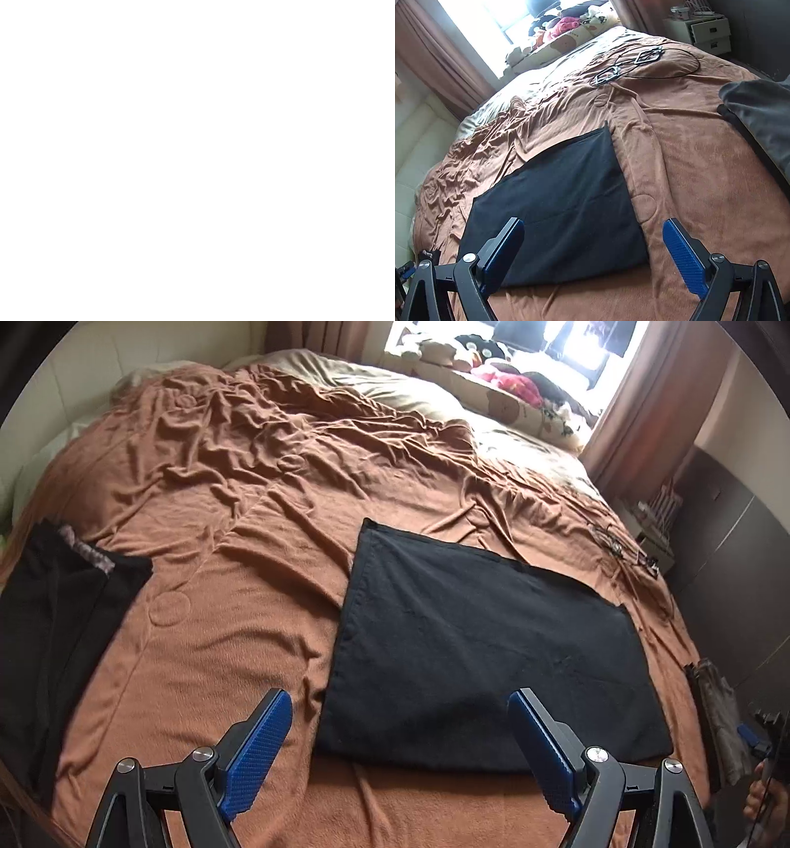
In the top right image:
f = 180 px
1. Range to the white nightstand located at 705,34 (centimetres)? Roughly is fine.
96 cm
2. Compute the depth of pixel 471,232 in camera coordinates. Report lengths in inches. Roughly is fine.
18 in
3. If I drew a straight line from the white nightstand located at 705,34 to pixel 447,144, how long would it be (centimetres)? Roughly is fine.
239 cm
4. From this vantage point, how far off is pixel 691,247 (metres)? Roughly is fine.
0.08 m
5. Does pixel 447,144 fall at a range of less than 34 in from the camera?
no
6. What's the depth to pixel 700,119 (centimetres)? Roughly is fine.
35 cm
